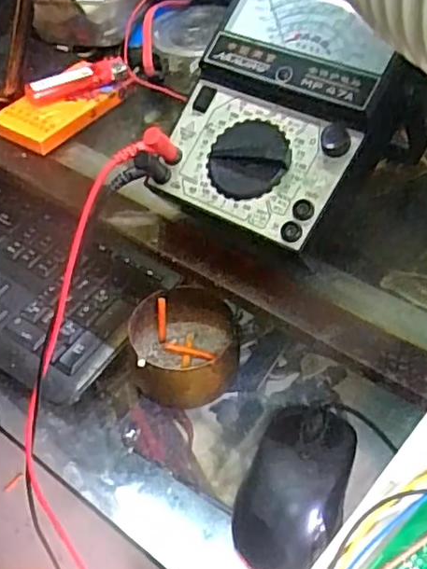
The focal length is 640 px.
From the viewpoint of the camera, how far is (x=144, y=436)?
43.8 cm

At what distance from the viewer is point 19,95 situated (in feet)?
1.59

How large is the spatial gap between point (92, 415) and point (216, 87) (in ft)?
0.78

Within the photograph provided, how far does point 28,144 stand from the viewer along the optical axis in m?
0.46

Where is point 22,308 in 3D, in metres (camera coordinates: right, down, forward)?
(-0.150, 0.019, 0.499)

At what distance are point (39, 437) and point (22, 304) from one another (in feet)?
0.37

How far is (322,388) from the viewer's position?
18.11 inches

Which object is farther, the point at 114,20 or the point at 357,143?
the point at 114,20

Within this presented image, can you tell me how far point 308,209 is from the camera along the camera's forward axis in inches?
13.24

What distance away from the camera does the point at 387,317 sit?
35.0 centimetres

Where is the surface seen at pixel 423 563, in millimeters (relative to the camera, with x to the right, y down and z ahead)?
(73, 97, 223)

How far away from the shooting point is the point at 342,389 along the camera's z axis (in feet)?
1.51

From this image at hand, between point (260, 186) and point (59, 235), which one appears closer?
point (260, 186)

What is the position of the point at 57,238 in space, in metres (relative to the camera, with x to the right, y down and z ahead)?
(-0.134, -0.040, 0.546)

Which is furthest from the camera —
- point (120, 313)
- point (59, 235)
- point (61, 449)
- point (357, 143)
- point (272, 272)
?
point (59, 235)

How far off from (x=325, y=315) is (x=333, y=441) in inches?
3.62

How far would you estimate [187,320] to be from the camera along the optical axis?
0.50 m

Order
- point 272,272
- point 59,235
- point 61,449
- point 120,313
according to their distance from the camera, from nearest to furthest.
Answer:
point 272,272 → point 61,449 → point 120,313 → point 59,235

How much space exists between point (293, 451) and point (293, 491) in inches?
0.99

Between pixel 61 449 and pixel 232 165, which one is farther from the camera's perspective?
pixel 61 449

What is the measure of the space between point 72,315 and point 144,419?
10.3 centimetres

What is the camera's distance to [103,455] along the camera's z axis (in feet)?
1.42

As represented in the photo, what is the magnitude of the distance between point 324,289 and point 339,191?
56 millimetres
